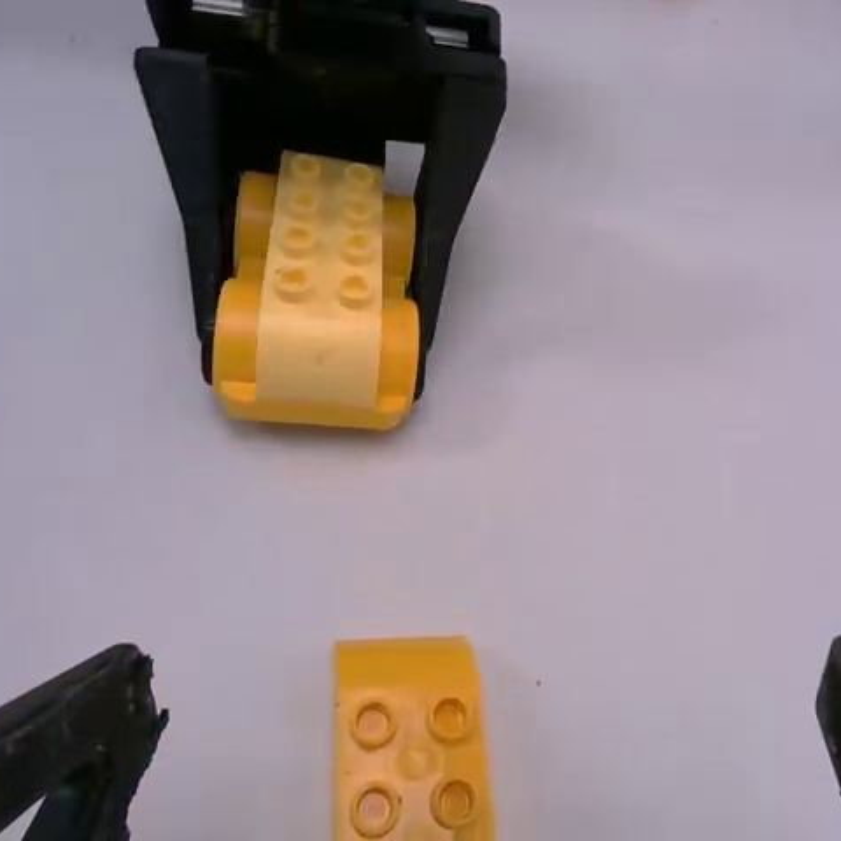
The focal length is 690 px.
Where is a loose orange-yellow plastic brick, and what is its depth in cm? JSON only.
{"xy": [412, 736], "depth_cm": 14.3}
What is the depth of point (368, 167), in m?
0.21
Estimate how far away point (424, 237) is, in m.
0.20
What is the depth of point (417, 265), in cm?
20.5
